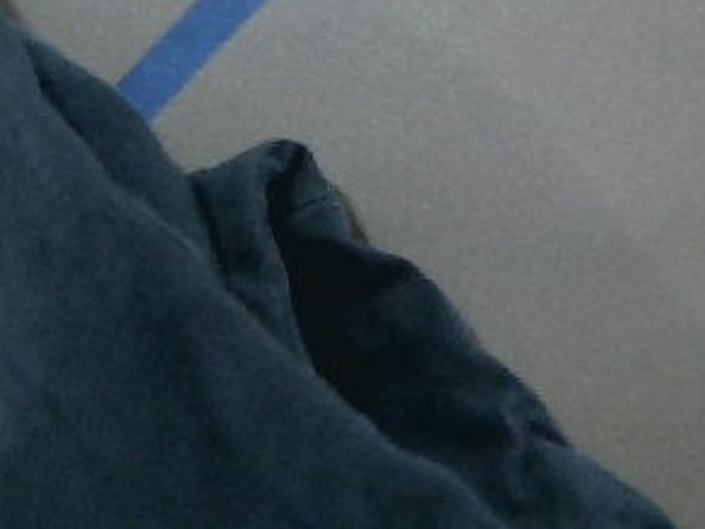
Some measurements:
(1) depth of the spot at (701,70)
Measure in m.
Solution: 0.178
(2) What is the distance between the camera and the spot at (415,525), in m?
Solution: 0.166
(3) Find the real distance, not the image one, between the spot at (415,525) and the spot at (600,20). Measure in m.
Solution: 0.088
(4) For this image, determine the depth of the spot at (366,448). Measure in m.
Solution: 0.167
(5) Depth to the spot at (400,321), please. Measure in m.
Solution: 0.183
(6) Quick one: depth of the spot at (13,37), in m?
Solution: 0.183
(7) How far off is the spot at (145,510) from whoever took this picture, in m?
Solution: 0.169
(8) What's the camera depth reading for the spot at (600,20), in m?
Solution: 0.184
